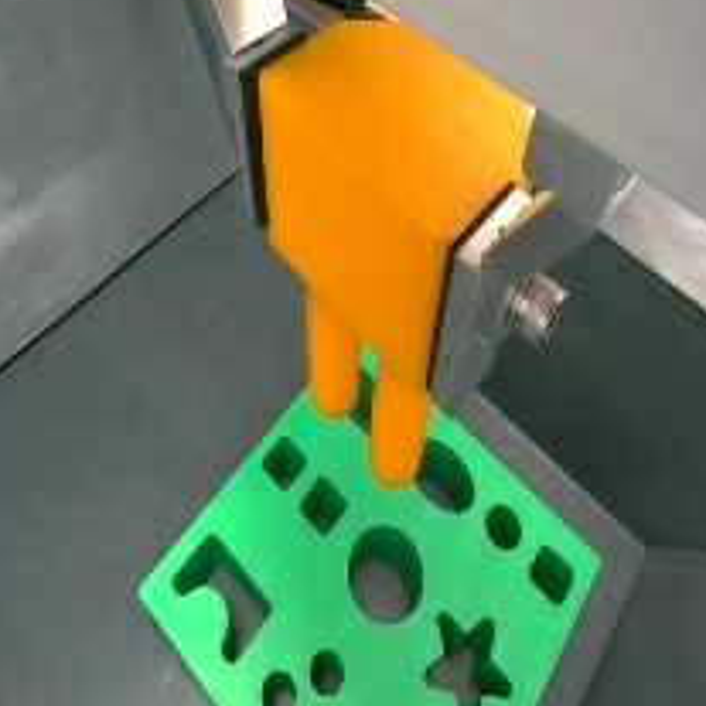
Which would the camera see as farther away: the point at (8, 342) or the point at (584, 264)?
Answer: The point at (8, 342)
What's the depth to the point at (605, 513)?
Answer: 452 mm
camera to the point at (93, 561) distance pls
Answer: 400 mm
Need to know if the point at (434, 649) is further from the camera than the point at (554, 404).
Answer: No
Report the depth value at the point at (155, 267).
Answer: 537 mm
From the point at (434, 649), how far is the point at (554, 404)?
Answer: 191 mm
Q: distance between the point at (8, 342) and the point at (584, 264)?
Answer: 485 mm
